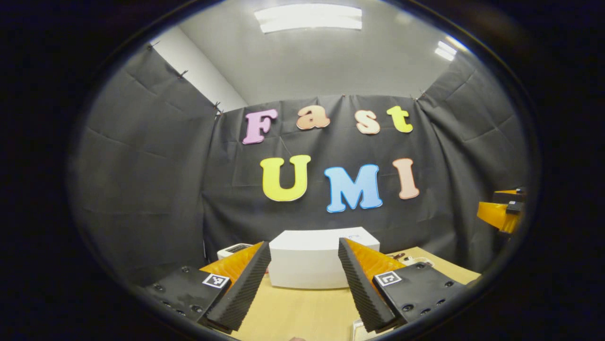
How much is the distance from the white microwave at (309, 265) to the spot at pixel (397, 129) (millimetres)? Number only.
1245

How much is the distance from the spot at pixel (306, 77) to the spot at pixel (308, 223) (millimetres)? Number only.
2442

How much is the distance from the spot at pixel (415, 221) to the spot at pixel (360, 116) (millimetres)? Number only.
992

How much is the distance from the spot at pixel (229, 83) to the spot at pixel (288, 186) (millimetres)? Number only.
2560

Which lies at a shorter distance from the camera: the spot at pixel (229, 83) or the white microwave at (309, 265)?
white microwave at (309, 265)

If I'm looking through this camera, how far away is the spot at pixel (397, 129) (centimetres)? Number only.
102.6

